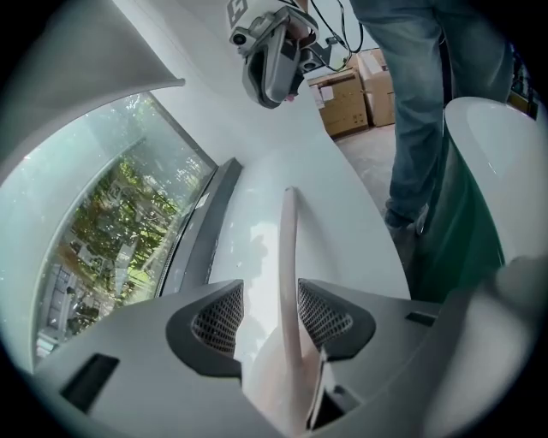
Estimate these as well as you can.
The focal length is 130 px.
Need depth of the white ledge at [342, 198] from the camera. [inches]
About 7.0 inches
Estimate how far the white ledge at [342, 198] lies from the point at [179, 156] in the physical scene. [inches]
About 19.2 inches
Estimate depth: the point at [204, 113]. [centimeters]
About 28.2 centimeters
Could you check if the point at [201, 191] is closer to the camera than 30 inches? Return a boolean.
True
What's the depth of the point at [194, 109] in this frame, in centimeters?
About 26.7 centimeters
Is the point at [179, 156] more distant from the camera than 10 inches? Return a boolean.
True
